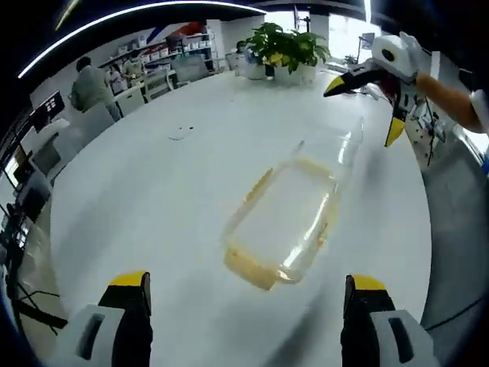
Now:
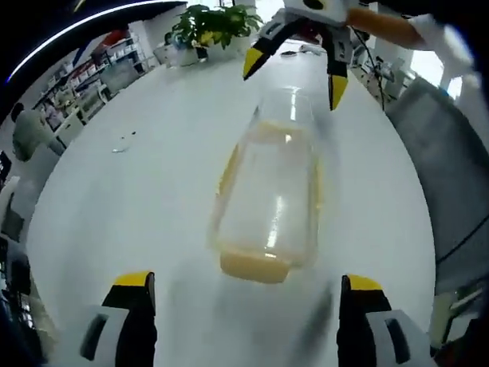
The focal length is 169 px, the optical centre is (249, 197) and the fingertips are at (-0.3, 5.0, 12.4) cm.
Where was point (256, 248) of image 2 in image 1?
[259, 254]
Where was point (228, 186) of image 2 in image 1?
[254, 199]
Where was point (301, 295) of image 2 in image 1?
[289, 309]
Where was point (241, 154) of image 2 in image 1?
[273, 177]
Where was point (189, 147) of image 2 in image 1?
[235, 157]
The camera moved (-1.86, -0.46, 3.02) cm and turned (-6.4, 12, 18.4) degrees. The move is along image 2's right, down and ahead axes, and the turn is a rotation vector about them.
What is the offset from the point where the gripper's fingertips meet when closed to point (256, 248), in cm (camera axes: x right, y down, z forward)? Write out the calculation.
Match in image 1: (259, 254)
Lens distortion: too large to triangulate
Depth: about 15.9 cm
Right of the camera: about 0.6 cm
Down from the camera: about 5.0 cm
From the fingertips = (right, down, depth) - fingertips = (0.6, 5.0, 15.9) - (-0.3, 5.0, 12.4) = (0.9, 0.0, 3.5) cm
Between the fingers? no
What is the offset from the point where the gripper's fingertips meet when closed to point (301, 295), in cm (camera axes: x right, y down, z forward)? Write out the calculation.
Match in image 1: (289, 309)
Lens distortion: too large to triangulate
Depth: about 13.3 cm
Right of the camera: about 4.9 cm
Down from the camera: about 9.1 cm
From the fingertips = (right, down, depth) - fingertips = (4.9, 9.1, 13.3) - (-0.3, 5.0, 12.4) = (5.2, 4.1, 0.9) cm
Between the fingers? no
